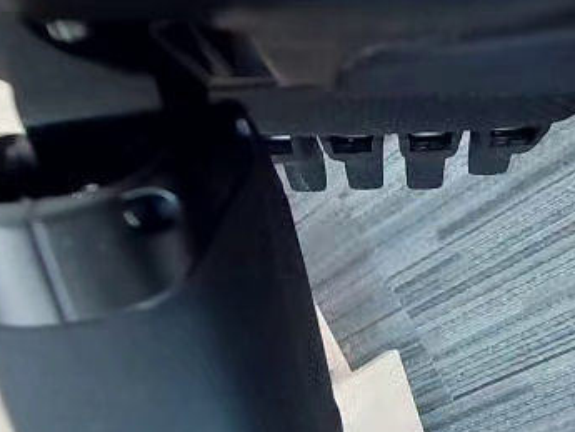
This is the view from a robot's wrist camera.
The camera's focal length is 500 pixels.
Taking 200 millimetres as the threshold, is the spot at pixel <269, 187> beyond it from the camera?
a: Yes
b: No
Answer:
b
Taking 1500 millimetres as the threshold, is the spot at pixel <339, 309> beyond it from the camera?
a: Yes
b: No
Answer:
b
Taking 120 millimetres as the threshold, is the spot at pixel <17, 411> beyond it from the camera?
a: No
b: Yes
Answer:
a
Taking 1200 millimetres as the threshold, is the spot at pixel <547, 184> beyond it from the camera?
a: Yes
b: No
Answer:
b
